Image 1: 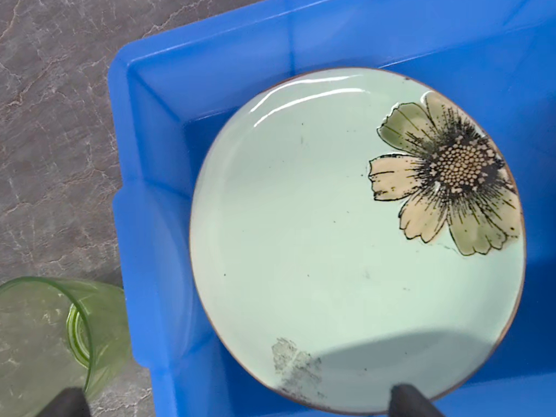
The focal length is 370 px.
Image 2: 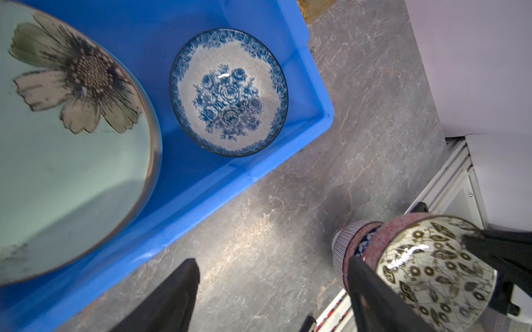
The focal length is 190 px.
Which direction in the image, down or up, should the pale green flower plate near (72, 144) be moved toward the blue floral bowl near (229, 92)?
up
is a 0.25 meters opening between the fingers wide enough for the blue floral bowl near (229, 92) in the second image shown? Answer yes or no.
yes
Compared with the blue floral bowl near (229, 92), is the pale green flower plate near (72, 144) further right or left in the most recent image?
left
